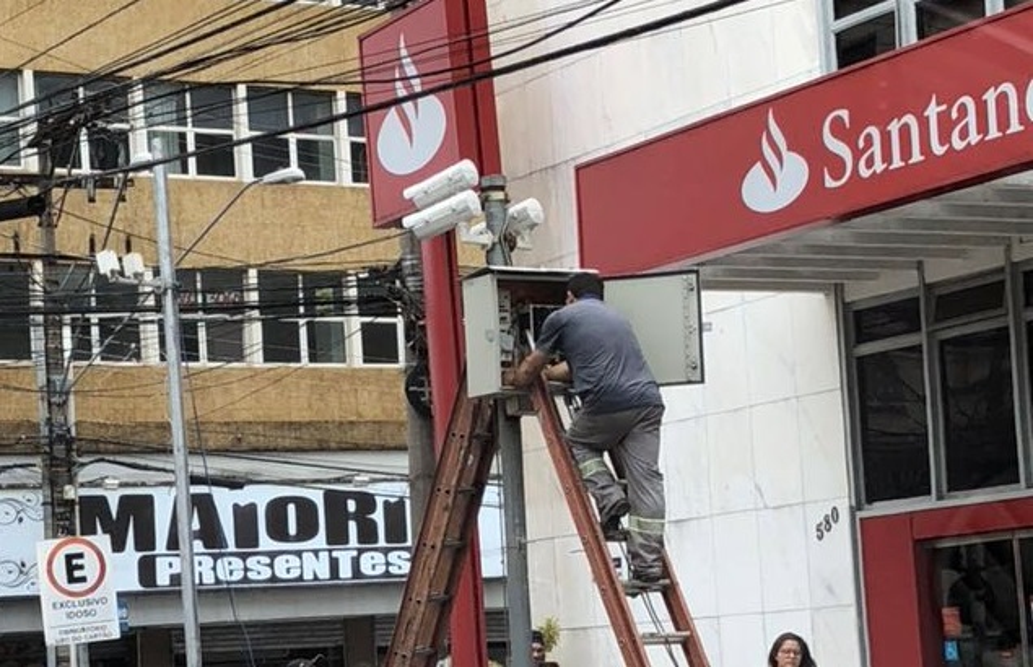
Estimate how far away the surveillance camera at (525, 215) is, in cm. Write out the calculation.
Edge pixels: (506, 215), (545, 215)
Physical size ≈ 22.5 cm
Size in the image = 545 − 506 = 39 px
Focal length ≈ 2010 px
Depth = focal length × physical size / size in the image = 2010 × 22.5 / 39 = 1159.6 cm
